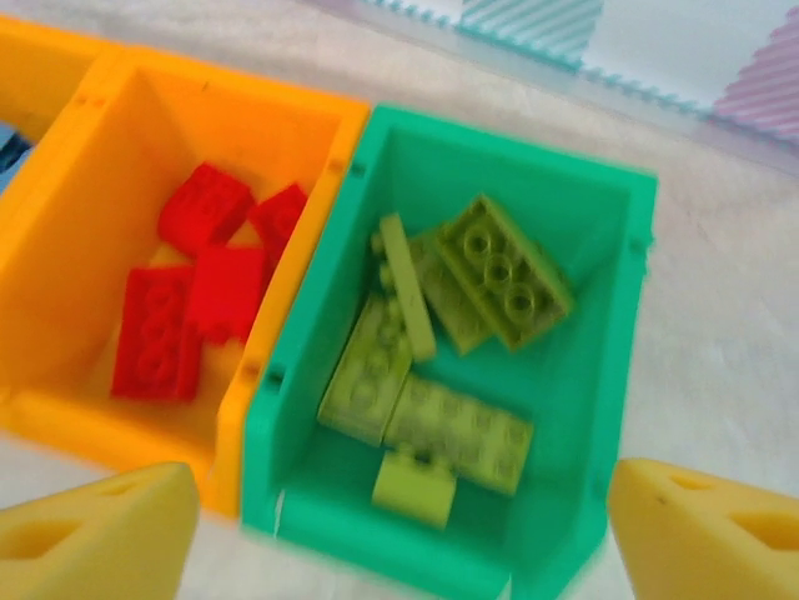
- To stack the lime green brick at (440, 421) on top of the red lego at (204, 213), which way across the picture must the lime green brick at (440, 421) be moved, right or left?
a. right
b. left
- b.
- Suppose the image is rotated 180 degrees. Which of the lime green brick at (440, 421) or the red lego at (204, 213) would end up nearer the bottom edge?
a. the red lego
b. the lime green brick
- a.
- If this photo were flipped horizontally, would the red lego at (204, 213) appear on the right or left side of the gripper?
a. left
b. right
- b.
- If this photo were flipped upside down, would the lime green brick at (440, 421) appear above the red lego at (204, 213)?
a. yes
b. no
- a.
